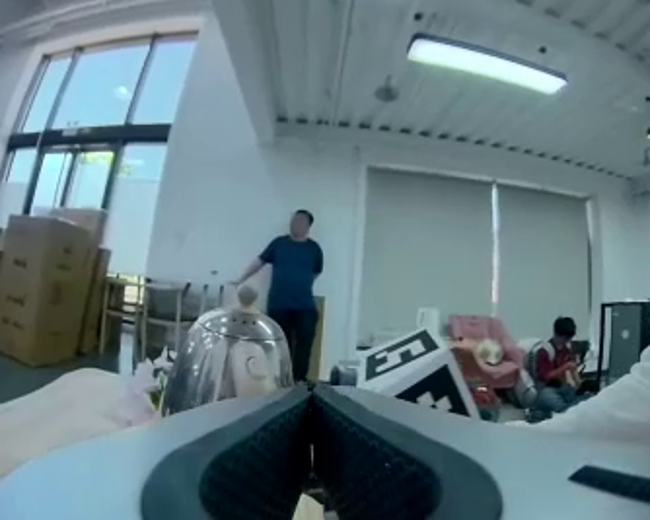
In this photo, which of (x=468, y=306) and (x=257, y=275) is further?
(x=468, y=306)

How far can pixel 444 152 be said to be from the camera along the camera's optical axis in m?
3.417

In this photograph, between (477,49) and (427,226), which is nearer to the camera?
(477,49)

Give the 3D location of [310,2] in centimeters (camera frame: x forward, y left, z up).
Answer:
(161.5, 6.7, 178.2)

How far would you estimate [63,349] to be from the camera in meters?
1.795

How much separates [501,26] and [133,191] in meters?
4.147

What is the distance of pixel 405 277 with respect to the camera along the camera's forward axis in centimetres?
344.8

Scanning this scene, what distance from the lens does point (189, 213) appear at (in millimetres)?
2984

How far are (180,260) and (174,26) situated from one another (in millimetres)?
3728

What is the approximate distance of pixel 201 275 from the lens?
2.971 metres

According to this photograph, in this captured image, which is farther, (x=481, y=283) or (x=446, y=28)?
(x=481, y=283)

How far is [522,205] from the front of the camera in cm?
362.5

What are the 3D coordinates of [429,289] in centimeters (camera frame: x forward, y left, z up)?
(348.0, -125.7, -35.9)

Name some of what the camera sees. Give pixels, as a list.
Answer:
- kettle [234,355]

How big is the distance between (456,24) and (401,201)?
204.2cm

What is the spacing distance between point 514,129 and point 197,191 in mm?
3729

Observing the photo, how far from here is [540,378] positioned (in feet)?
8.528

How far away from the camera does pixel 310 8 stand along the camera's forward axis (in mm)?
1669
